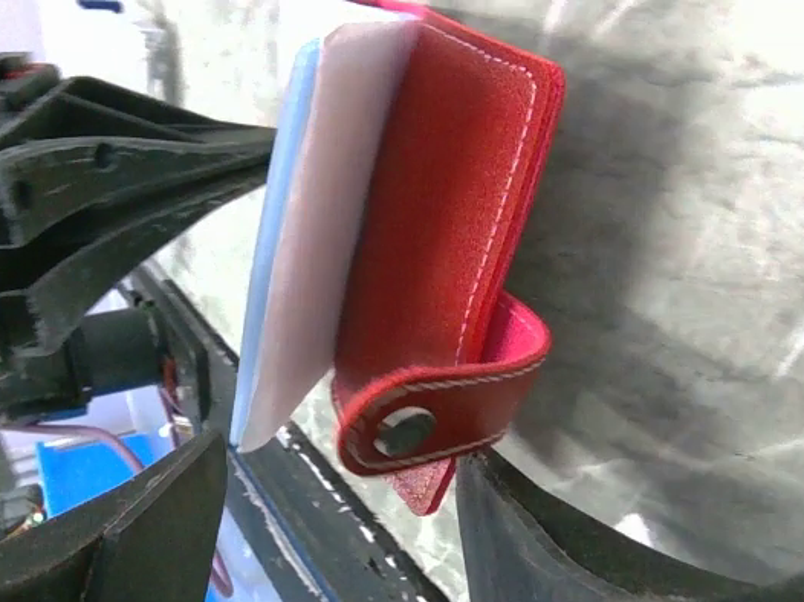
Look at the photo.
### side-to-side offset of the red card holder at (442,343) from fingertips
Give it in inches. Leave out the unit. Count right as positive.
0.9

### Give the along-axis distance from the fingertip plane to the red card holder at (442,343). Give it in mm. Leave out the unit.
9

